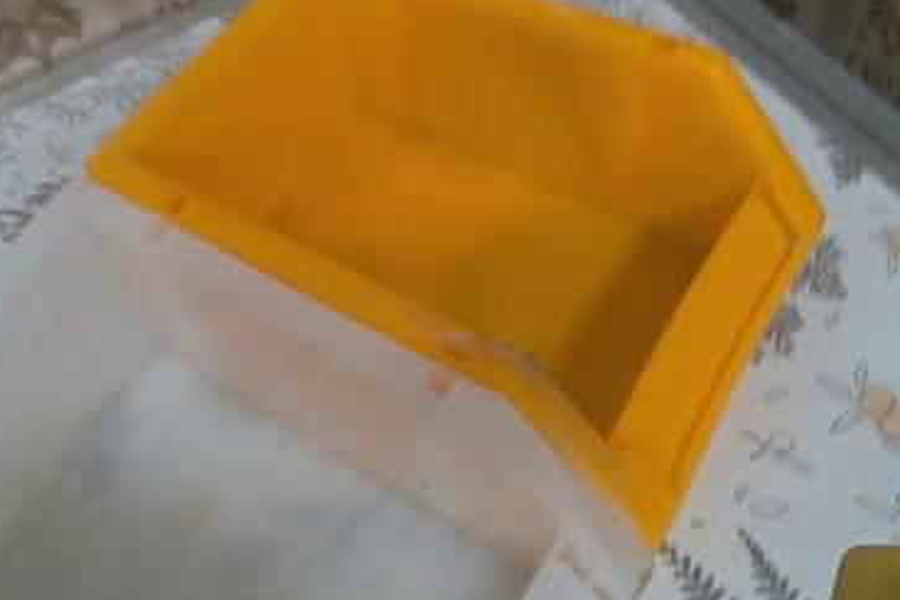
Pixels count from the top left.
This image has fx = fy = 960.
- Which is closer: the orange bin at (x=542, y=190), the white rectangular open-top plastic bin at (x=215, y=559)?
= white rectangular open-top plastic bin
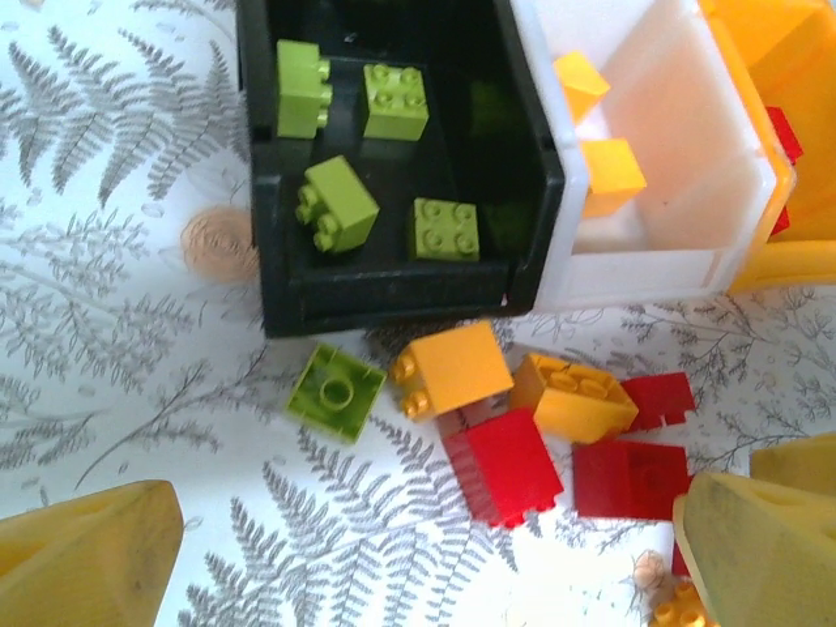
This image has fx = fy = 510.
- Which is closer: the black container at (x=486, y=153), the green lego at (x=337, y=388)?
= green lego
